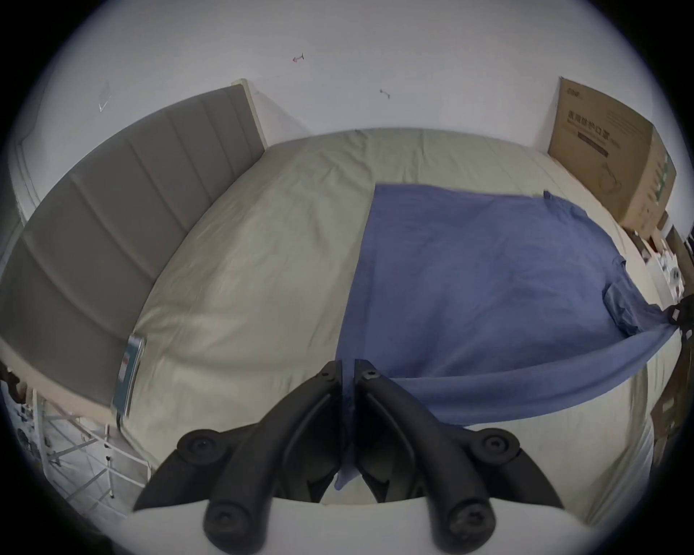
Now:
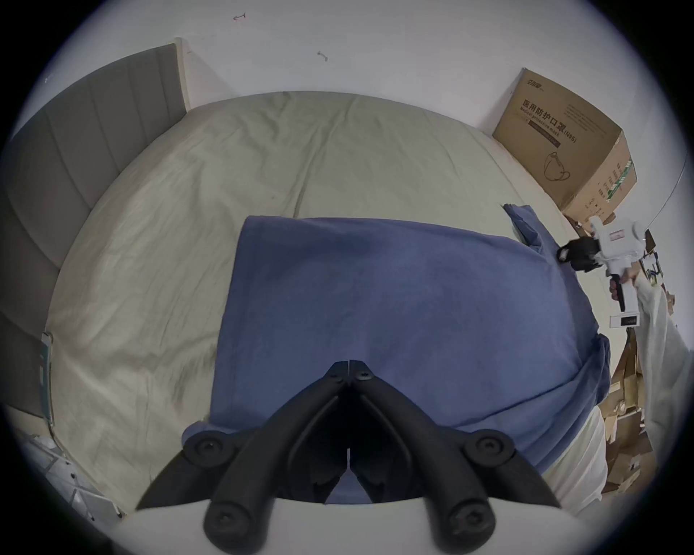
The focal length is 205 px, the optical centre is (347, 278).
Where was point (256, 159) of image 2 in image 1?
[363, 201]
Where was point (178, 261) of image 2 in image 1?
[315, 287]
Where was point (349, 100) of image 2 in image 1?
[418, 136]
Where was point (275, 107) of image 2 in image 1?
[356, 147]
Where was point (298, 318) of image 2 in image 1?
[434, 333]
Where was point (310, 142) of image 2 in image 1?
[404, 184]
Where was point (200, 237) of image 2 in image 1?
[334, 268]
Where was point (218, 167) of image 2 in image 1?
[329, 207]
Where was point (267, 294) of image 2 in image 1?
[408, 315]
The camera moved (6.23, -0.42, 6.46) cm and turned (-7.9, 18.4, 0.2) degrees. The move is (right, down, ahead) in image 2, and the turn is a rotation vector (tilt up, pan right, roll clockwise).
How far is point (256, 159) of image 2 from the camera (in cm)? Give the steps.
Same point in image 1: (363, 201)
Lens distortion: too large to triangulate
Depth ≈ 28.1 cm
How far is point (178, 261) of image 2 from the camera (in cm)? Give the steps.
Same point in image 1: (315, 287)
Lens distortion: too large to triangulate
Depth ≈ 17.7 cm
